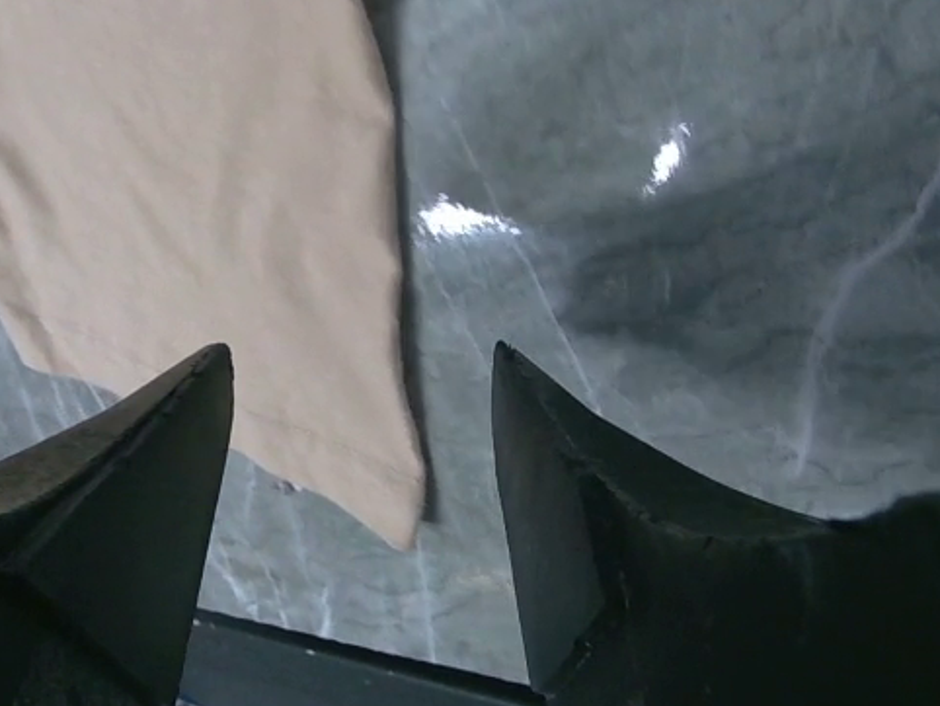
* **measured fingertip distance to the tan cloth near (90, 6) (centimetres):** 12
